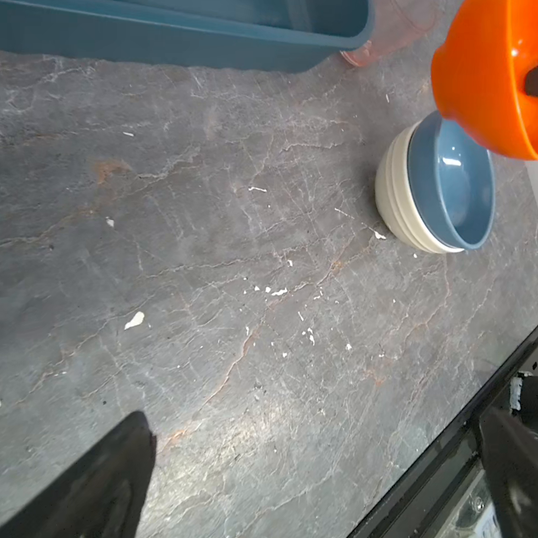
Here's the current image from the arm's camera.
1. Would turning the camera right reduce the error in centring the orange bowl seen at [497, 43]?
yes
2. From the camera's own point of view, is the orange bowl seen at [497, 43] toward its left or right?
right
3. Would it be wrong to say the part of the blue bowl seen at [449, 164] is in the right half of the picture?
no
